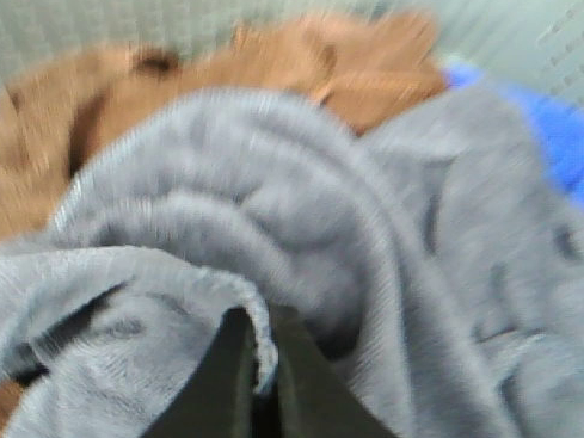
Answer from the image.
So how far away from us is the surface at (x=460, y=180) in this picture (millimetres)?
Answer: Approx. 218 millimetres
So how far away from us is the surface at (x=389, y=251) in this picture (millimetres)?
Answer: Approx. 189 millimetres
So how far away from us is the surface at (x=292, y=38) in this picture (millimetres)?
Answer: Approx. 223 millimetres
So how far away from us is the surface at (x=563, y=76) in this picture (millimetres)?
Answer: Approx. 260 millimetres
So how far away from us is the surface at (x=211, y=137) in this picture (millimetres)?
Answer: Approx. 194 millimetres
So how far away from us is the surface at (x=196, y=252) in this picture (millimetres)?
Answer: Approx. 190 millimetres
